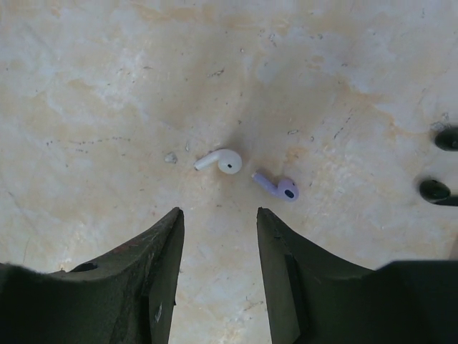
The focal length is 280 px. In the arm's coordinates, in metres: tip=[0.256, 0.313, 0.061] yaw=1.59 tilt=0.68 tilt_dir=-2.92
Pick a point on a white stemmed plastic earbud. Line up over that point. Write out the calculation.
White stemmed plastic earbud: pixel (230, 160)
Spot straight below the gripper: (233, 189)
Error right in the image ≈ -0.002 m
Error up in the image ≈ 0.022 m
Image right, in the arm's axes = (cos(yaw), sin(yaw)) = (cos(1.59), sin(1.59)) = (-0.019, 1.000)
Image up, in the arm's axes = (-sin(yaw), cos(yaw)) = (-1.000, -0.019)
Move = error right × image right + error up × image up = -0.002 × (-0.019, 1.000) + 0.022 × (-1.000, -0.019) = (-0.022, -0.002) m
Target = tip + move = (0.256, 0.313) + (-0.022, -0.002) = (0.234, 0.311) m
Distance to move = √((-0.022)² + (-0.002)²) = 0.022 m
Already lined up (within 0.02 m)? 0.022 ≥ 0.02, so no
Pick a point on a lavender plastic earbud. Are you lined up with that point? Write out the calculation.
Lavender plastic earbud: pixel (287, 190)
Spot straight below the gripper: (233, 189)
Error right in the image ≈ 0.035 m
Error up in the image ≈ 0.004 m
Image right, in the arm's axes = (cos(yaw), sin(yaw)) = (cos(1.59), sin(1.59)) = (-0.019, 1.000)
Image up, in the arm's axes = (-sin(yaw), cos(yaw)) = (-1.000, -0.019)
Move = error right × image right + error up × image up = 0.035 × (-0.019, 1.000) + 0.004 × (-1.000, -0.019) = (-0.005, 0.035) m
Target = tip + move = (0.256, 0.313) + (-0.005, 0.035) = (0.251, 0.348) m
Distance to move = √((-0.005)² + 0.035²) = 0.035 m
Lined up (within 0.02 m)? 0.035 ≥ 0.02, so no
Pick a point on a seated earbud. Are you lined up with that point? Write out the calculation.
Seated earbud: pixel (434, 191)
Spot straight below the gripper: (233, 189)
Error right in the image ≈ 0.123 m
Error up in the image ≈ 0.008 m
Image right, in the arm's axes = (cos(yaw), sin(yaw)) = (cos(1.59), sin(1.59)) = (-0.019, 1.000)
Image up, in the arm's axes = (-sin(yaw), cos(yaw)) = (-1.000, -0.019)
Move = error right × image right + error up × image up = 0.123 × (-0.019, 1.000) + 0.008 × (-1.000, -0.019) = (-0.010, 0.123) m
Target = tip + move = (0.256, 0.313) + (-0.010, 0.123) = (0.246, 0.436) m
Distance to move = √((-0.010)² + 0.123²) = 0.123 m
Lined up (within 0.02 m)? 0.123 ≥ 0.02, so no
